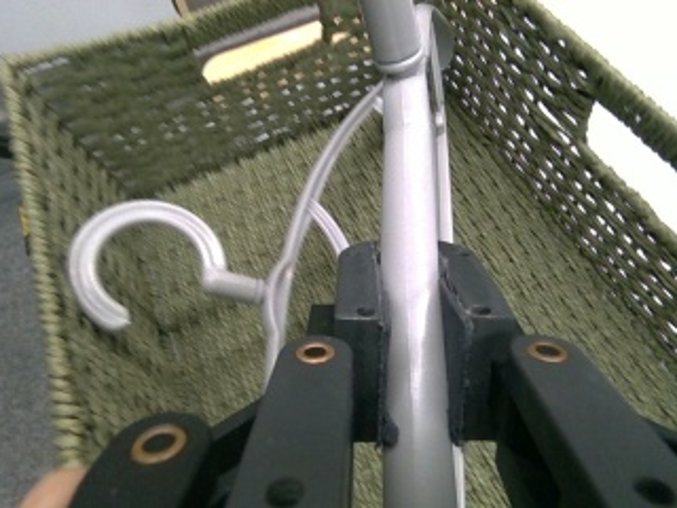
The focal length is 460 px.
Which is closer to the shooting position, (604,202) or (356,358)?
(356,358)

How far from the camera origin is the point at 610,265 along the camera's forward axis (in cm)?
24.9

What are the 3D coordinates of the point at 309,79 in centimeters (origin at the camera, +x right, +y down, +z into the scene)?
(-1.9, -12.0, 31.5)

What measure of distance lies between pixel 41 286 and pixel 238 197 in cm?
16.3

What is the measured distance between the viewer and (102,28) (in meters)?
1.19

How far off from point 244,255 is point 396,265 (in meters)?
0.21

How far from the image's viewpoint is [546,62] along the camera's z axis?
231 mm

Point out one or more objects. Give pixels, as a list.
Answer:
- grey hanger (405,212)

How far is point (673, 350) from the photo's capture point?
231 mm

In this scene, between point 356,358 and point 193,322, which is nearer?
point 356,358

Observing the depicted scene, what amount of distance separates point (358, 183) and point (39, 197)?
186mm

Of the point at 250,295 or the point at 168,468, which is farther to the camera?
the point at 250,295

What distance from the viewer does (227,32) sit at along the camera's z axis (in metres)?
0.26

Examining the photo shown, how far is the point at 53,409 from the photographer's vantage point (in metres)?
0.14

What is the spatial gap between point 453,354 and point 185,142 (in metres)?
0.27

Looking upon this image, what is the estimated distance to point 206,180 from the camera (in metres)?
0.32

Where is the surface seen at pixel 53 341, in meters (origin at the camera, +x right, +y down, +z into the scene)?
(-0.094, 0.029, 0.154)

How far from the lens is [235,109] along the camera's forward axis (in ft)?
1.01
